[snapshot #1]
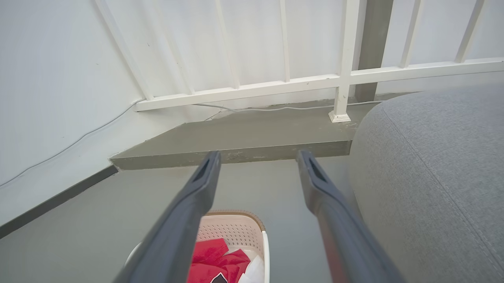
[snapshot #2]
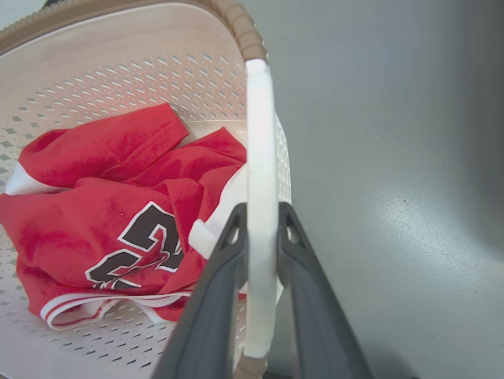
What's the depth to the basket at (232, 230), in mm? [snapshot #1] Maybe 501 millimetres.
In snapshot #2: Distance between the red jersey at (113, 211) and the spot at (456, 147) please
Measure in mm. 270 millimetres
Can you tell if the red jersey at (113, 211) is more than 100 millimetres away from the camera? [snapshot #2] yes
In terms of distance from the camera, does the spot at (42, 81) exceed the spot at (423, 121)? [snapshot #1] yes
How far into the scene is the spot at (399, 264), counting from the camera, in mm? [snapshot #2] It's roughly 212 millimetres from the lens.
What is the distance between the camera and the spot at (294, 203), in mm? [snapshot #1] The spot at (294, 203) sits about 611 millimetres away.
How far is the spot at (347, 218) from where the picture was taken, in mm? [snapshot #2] Maybe 227 millimetres.
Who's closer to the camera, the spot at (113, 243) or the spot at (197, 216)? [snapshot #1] The spot at (197, 216) is nearer.
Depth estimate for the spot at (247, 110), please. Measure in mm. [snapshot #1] Close to 1011 millimetres.
